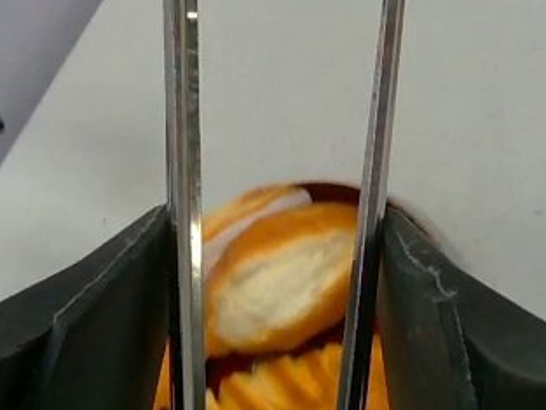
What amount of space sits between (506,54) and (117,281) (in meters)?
0.521

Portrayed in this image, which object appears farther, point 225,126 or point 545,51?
point 225,126

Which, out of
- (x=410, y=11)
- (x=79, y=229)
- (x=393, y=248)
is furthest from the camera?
(x=79, y=229)

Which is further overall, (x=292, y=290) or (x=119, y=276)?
(x=292, y=290)

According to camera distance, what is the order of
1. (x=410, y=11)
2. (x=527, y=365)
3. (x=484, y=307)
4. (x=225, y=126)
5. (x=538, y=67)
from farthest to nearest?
(x=225, y=126) → (x=410, y=11) → (x=538, y=67) → (x=484, y=307) → (x=527, y=365)

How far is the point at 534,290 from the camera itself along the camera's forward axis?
1.541 ft

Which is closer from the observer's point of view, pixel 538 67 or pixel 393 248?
pixel 393 248

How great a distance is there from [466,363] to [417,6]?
1.996 feet

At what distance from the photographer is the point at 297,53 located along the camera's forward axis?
2.282 feet

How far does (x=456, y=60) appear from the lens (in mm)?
582

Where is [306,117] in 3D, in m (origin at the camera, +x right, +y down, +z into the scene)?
(0.032, -0.084, 0.650)

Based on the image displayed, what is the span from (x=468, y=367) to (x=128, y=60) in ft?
2.749

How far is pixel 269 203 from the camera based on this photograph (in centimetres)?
55.6

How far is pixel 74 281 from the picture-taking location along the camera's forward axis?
0.335 feet

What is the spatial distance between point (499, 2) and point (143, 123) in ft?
1.351

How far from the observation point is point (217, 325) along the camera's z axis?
519 millimetres

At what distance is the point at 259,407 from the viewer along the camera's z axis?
20.02 inches

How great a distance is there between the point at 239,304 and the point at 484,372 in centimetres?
43.9

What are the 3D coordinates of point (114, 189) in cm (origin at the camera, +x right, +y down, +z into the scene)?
(-17.4, -1.8, 76.2)

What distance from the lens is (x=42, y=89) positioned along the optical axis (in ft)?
3.217

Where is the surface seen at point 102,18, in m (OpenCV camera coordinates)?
(-0.237, -0.259, 0.940)

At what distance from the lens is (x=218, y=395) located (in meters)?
0.535

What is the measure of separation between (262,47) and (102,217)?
9.97 inches
